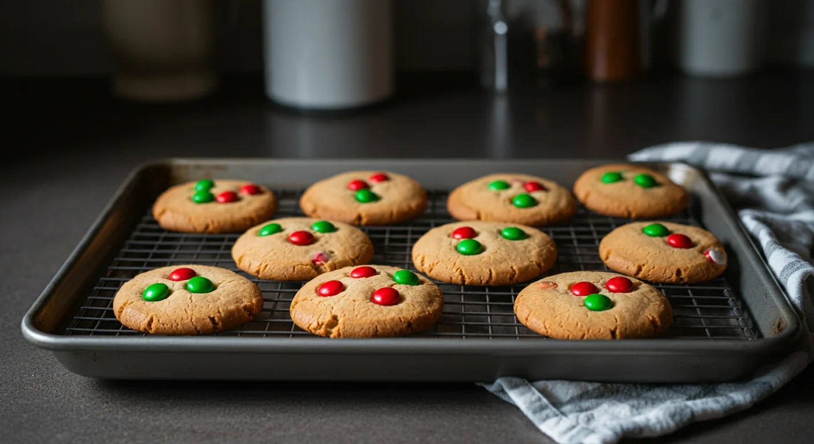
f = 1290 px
true length of the wire cooling rack at (396, 252)	34.3 centimetres
sensor-to-baked cookie at (368, 303) distance	64.9 centimetres
the wire cooling rack at (396, 252) depth estimate	75.2 centimetres
the baked cookie at (368, 303) measured length	7.6 centimetres
